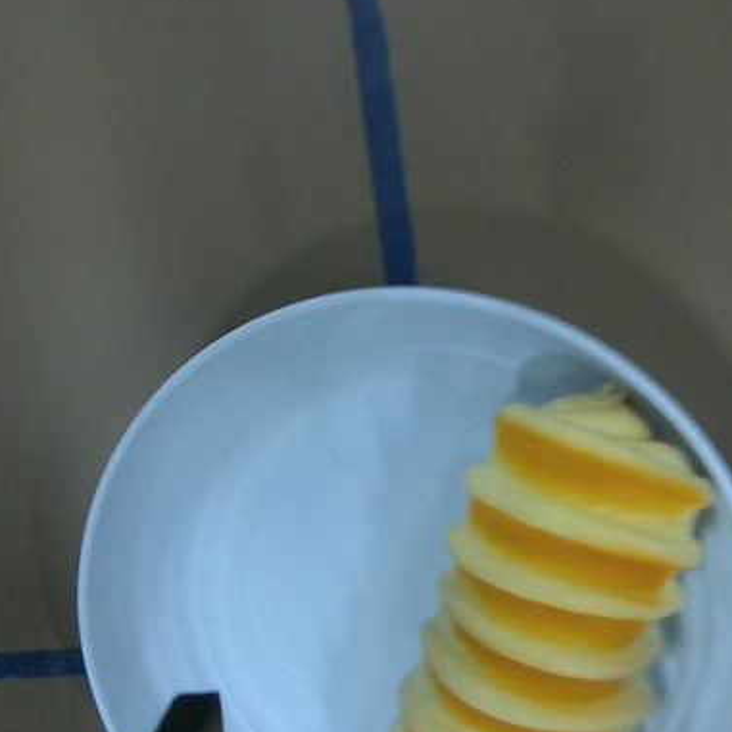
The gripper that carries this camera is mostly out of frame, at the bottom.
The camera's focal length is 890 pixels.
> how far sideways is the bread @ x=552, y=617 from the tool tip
2.0 centimeters to the right.
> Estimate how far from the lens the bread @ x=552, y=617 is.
22.2 centimeters.
